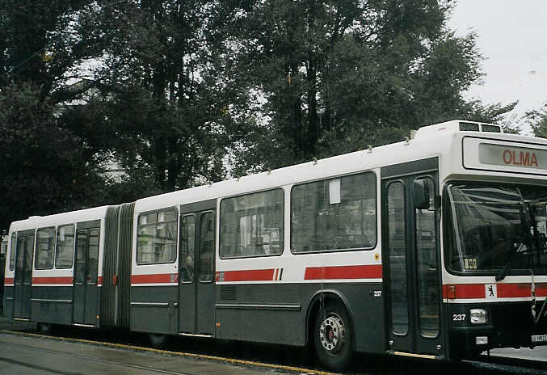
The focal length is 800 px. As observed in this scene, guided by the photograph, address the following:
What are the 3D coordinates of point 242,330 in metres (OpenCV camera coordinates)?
(-0.52, 2.41, 13.62)

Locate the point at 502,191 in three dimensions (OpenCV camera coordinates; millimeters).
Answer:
(2866, 46, 9975)

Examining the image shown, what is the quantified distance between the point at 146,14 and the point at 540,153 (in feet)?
74.1

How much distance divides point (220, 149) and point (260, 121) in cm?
190

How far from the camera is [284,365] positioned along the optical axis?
41.0 feet

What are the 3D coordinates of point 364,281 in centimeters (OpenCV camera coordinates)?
(124, 128, 1091)

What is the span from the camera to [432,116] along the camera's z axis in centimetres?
2582

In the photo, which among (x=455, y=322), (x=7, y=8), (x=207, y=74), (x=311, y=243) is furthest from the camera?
(x=207, y=74)

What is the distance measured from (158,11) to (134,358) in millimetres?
20553

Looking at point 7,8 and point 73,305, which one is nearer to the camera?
point 73,305

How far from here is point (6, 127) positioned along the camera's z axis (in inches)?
992

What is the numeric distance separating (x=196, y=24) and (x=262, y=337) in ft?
67.7

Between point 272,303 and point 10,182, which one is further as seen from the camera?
point 10,182

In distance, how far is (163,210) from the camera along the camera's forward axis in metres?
16.5

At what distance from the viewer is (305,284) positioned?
12.1 metres

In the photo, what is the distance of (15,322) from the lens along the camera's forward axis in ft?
86.6

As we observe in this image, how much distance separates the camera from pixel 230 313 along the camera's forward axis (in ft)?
45.8

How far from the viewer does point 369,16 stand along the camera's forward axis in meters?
28.7

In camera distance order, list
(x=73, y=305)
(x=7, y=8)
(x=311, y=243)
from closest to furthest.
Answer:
(x=311, y=243) < (x=73, y=305) < (x=7, y=8)

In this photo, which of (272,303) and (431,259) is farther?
(272,303)

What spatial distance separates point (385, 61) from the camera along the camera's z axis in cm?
2616

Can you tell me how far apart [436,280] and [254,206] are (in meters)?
4.55

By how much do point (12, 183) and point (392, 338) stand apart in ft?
62.0
